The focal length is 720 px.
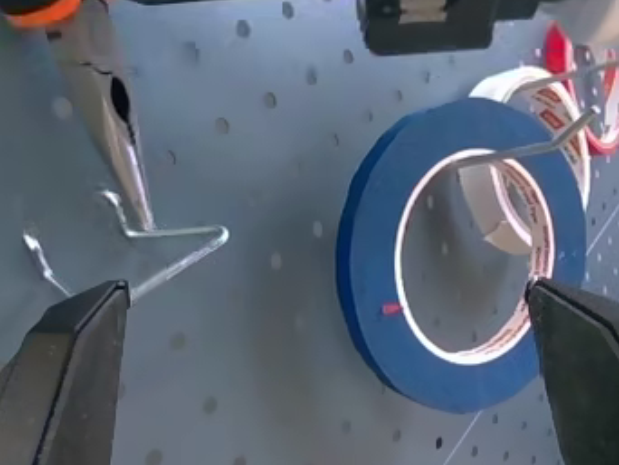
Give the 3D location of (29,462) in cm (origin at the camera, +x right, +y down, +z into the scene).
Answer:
(-3.2, 2.6, 8.0)

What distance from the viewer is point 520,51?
43.1 cm

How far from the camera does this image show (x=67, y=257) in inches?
7.78

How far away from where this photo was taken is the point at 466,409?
304 millimetres

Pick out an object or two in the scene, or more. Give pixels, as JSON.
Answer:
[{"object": "blue tape roll", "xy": [462, 256]}]

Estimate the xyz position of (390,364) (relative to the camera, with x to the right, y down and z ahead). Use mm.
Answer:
(31, 52, 276)

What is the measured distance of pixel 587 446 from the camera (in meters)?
0.106

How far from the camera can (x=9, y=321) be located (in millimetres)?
183

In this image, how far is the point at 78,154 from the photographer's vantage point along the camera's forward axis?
0.203 m

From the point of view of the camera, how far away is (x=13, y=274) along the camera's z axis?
0.609 feet

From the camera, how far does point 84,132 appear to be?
20.6 cm
